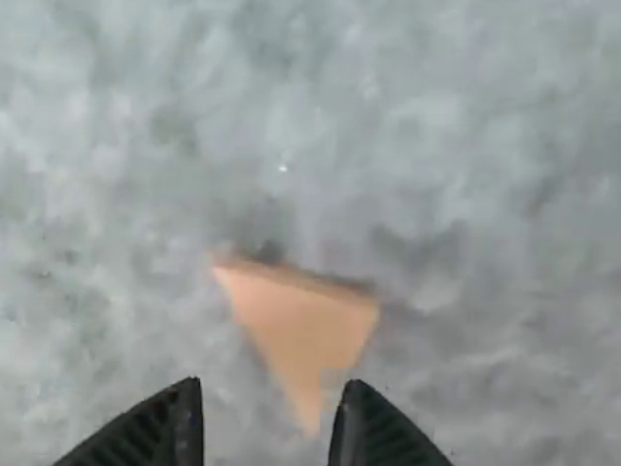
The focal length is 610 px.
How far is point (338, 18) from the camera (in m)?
0.107
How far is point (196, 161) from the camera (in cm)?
11.8
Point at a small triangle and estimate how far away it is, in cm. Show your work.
Position in the image: (301, 324)
Edges: (260, 351), (357, 291)
Apparent span = sqrt((357 - 260)^2 + (351 - 291)^2) = 114 px
Actual span ≈ 2.5 cm
Distance from the camera = focal length * actual span / apparent span = 610 * 2.5 / 114 = 13.4 cm
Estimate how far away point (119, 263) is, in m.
0.128
